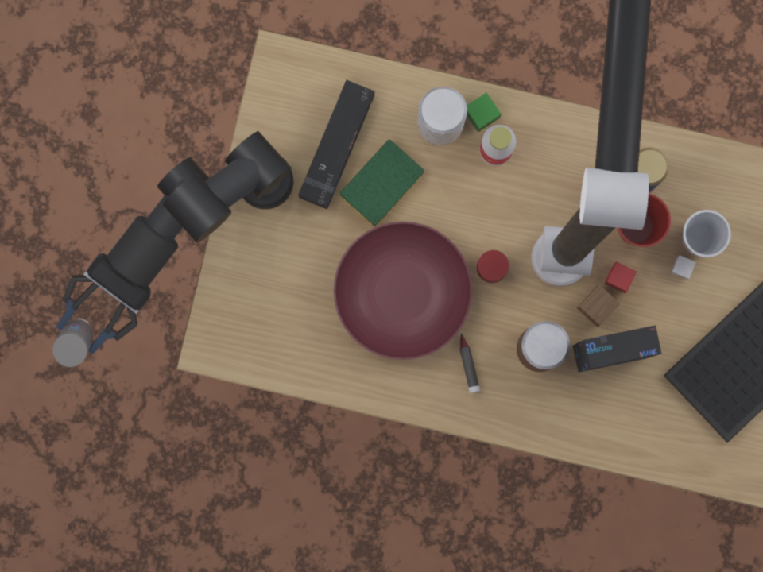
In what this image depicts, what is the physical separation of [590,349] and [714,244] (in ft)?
0.958

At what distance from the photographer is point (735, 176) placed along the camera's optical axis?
3068 mm

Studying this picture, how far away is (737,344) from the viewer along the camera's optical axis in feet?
9.952

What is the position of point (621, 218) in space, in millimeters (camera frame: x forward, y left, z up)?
(2335, -261, 74)

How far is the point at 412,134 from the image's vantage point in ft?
10.076

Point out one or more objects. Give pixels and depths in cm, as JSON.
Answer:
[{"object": "block", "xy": [598, 306], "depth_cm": 301.3}, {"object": "cube", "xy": [683, 268], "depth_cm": 303.2}]

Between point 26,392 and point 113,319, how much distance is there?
1076 mm

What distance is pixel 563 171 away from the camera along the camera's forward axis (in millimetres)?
3068

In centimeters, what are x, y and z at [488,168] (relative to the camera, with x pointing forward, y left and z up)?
(306.8, -15.2, 16.8)

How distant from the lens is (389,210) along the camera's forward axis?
3.051 m

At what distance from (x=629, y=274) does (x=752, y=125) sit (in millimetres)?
1072

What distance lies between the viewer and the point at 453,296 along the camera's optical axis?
3.038 metres

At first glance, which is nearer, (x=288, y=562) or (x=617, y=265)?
(x=617, y=265)

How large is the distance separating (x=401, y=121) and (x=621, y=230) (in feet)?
1.149

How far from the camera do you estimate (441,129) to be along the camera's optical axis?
294.9cm

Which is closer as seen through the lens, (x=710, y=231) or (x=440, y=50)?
(x=710, y=231)

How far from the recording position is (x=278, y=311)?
3.053 m
